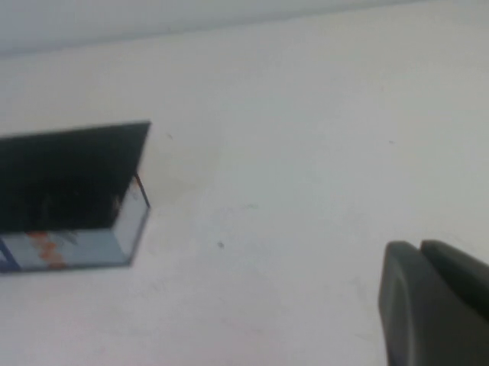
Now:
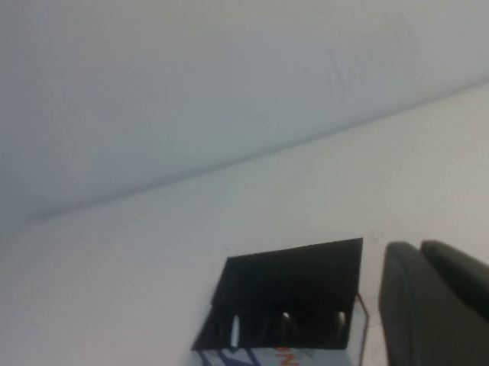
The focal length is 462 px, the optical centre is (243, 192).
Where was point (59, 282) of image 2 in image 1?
out of view
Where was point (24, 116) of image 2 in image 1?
out of view
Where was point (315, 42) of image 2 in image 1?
out of view
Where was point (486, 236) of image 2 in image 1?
[278, 137]
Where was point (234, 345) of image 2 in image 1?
out of view
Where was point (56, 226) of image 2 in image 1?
out of view
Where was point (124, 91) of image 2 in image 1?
out of view
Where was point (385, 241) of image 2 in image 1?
[183, 141]
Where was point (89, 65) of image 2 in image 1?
out of view
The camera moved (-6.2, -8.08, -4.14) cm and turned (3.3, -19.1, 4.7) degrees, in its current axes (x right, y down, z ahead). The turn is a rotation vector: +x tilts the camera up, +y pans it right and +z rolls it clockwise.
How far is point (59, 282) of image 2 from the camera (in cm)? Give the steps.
Match in image 1: out of view, so can't triangulate
Depth ≈ 81.8 cm
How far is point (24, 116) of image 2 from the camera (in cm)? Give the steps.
Match in image 1: out of view, so can't triangulate
Depth ≈ 88.5 cm
